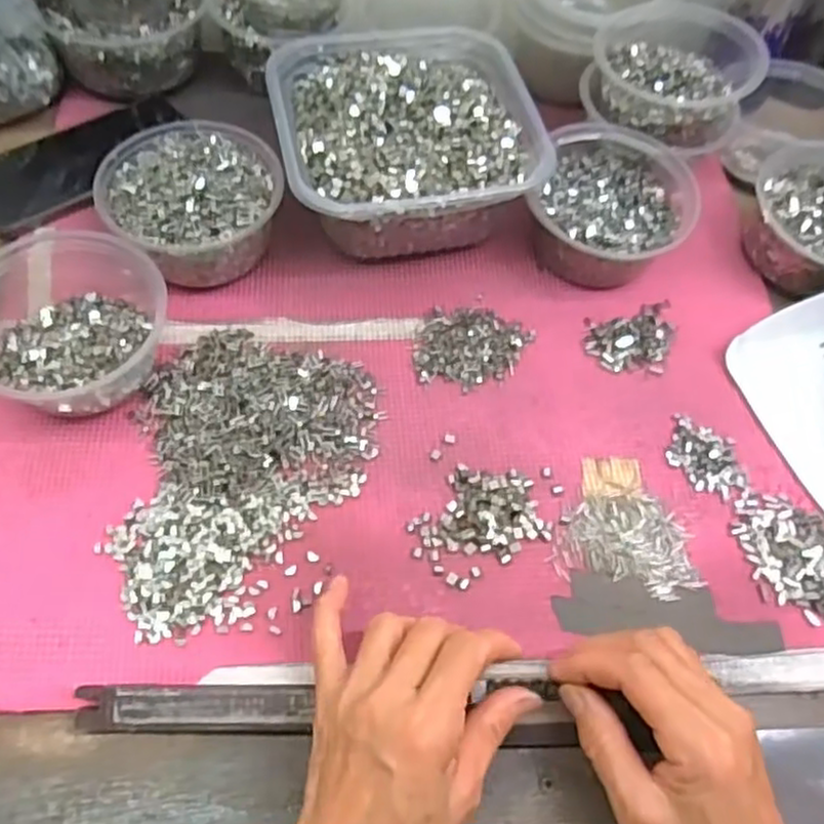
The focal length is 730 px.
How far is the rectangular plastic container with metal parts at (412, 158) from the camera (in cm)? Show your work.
Edges: (279, 143), (551, 143)
True size ≈ 19.6 cm
Size in the image = 551 − 279 = 272 px
Depth = focal length × true size / size in the image = 730 × 19.6 / 272 = 52.6 cm
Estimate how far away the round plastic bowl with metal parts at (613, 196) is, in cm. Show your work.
Edges: (527, 205), (701, 205)
True size ≈ 12.2 cm
Size in the image = 701 − 527 = 174 px
Depth = focal length × true size / size in the image = 730 × 12.2 / 174 = 51.2 cm
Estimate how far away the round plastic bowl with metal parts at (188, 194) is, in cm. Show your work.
Edges: (93, 201), (281, 201)
True size ≈ 12.7 cm
Size in the image = 281 − 93 = 188 px
Depth = focal length × true size / size in the image = 730 × 12.7 / 188 = 49.3 cm
